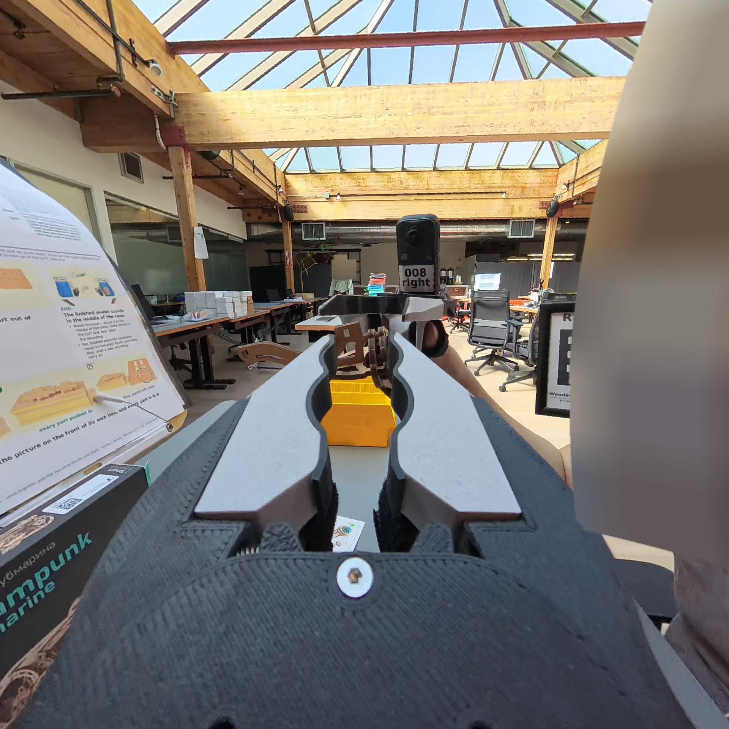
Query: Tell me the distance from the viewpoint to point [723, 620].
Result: Approximately 0.27 metres.
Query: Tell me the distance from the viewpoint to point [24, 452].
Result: Approximately 0.28 metres.
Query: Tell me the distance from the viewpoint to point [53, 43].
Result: Approximately 3.07 metres.
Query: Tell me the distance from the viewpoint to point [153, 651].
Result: Approximately 0.04 metres.
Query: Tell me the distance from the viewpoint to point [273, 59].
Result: Approximately 4.88 metres.
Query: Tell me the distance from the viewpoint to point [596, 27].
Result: Approximately 3.39 metres.
